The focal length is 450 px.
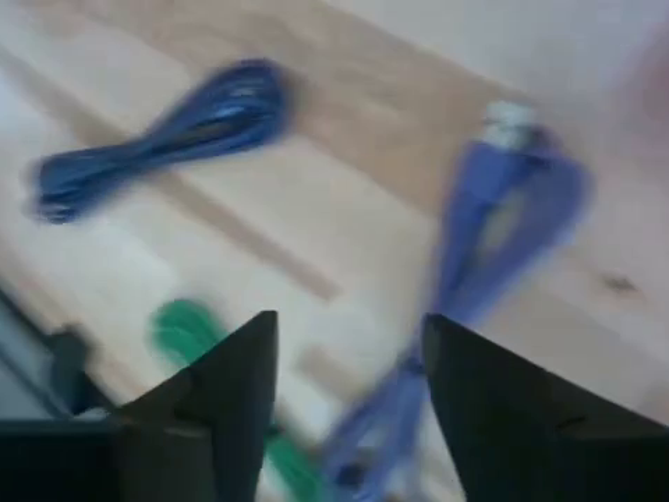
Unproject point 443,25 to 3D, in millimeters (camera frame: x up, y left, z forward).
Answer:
(68, -33, 139)

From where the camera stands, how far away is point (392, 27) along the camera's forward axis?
0.477 ft

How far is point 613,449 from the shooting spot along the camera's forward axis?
0.050 metres

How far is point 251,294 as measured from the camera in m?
0.204

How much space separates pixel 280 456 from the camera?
0.698 feet

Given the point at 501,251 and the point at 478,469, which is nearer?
the point at 478,469

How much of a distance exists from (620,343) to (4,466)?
157 mm

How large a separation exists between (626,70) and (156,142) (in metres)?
0.168

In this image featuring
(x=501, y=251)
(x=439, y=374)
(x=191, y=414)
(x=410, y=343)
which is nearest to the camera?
(x=191, y=414)

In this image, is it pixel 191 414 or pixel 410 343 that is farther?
pixel 410 343

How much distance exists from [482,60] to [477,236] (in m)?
0.054

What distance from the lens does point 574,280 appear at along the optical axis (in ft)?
0.468

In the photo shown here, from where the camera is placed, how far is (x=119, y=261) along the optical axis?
0.795 feet

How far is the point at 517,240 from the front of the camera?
146 mm

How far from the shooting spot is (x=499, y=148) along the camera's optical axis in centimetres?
13.9

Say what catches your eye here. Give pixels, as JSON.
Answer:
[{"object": "purple cable", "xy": [474, 239]}]

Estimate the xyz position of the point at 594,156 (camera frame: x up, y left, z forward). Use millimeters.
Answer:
(26, -73, 131)

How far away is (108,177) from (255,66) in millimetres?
100
